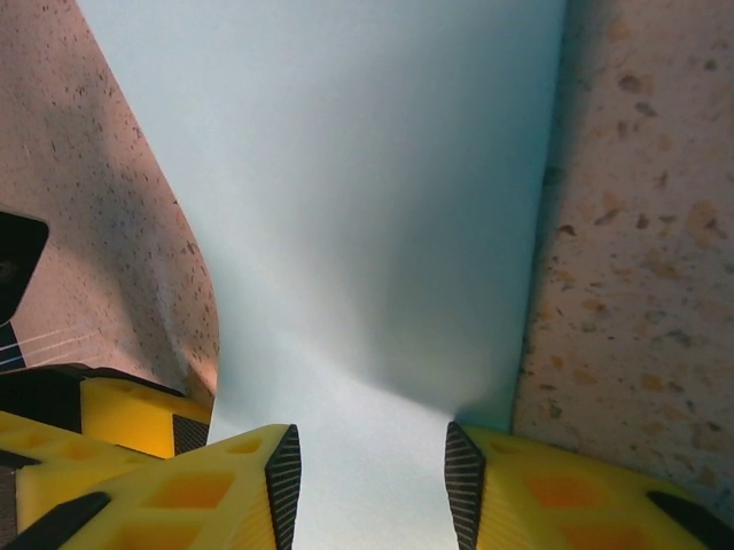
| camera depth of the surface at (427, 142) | 7.7 centimeters |
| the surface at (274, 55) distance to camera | 9.7 centimeters |
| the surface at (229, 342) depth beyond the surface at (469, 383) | 6.3 centimeters |
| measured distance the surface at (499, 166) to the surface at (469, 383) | 4.1 centimeters |
